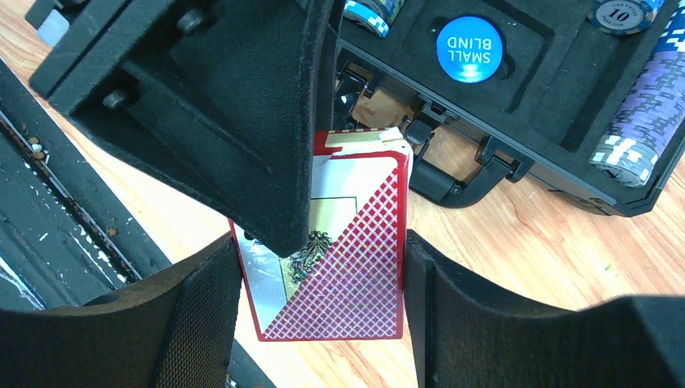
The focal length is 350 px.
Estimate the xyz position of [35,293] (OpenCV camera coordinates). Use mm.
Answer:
(-248, 83, 281)

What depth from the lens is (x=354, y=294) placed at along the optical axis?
0.137m

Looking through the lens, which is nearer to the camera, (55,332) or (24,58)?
(55,332)

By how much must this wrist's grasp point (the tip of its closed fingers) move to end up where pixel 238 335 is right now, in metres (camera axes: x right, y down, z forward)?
(-0.078, 0.100, 0.138)

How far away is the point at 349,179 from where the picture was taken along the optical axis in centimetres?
11.5

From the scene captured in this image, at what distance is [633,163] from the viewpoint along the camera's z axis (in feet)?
0.742

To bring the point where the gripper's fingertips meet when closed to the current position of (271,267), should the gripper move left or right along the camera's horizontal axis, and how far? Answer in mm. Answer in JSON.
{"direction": "left", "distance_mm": 20}

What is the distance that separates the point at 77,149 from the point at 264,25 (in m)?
0.289

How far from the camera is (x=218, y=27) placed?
85 mm

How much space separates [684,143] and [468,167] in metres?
0.143

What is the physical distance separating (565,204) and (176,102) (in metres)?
0.316

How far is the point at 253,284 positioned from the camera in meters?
0.137

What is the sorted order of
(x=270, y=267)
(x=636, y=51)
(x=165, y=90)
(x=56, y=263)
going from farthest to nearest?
1. (x=56, y=263)
2. (x=636, y=51)
3. (x=270, y=267)
4. (x=165, y=90)

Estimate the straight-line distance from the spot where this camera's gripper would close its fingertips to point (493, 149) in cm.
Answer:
15.7

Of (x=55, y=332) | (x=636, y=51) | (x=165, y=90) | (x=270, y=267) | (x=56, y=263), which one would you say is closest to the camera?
(x=55, y=332)

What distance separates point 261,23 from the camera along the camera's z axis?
84 millimetres

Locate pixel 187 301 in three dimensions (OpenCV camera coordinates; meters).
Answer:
(-0.038, 0.027, 0.086)

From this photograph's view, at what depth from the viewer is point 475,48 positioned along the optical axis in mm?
255

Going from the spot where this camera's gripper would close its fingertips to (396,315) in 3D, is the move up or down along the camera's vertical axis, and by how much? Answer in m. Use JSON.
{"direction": "down", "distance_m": 0.031}

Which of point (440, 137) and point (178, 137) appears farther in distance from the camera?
point (440, 137)

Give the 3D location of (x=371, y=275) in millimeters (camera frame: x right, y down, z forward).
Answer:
(12, 32, 132)

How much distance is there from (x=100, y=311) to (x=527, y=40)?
0.294 m

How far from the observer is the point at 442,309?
0.286ft

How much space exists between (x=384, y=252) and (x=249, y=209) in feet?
0.168

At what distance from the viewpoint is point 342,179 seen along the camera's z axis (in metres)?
0.115

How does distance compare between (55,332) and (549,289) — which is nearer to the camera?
(55,332)

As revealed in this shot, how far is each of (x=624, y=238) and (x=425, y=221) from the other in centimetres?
17.4
